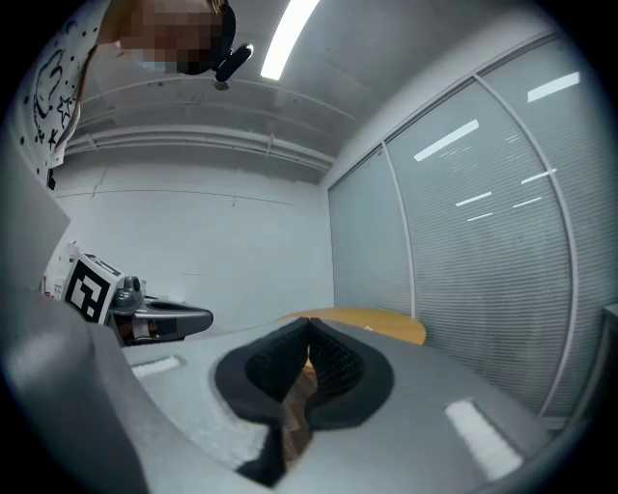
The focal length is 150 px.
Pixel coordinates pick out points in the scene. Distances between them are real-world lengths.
Operator: Measure the straight-line distance from the point at (333, 119) to the point at (323, 146).
Robot: 1.8 ft
Operator: Can you tell if the point at (213, 199) is more than 10 ft away from the camera?
Robot: no
Operator: I need the actual distance from the point at (183, 278) to the point at (329, 135), not the on-screen one.
Robot: 10.3 ft
Operator: Is the point at (333, 119) nearer to the point the photo was taken from than the point at (183, 278)?
Robot: no
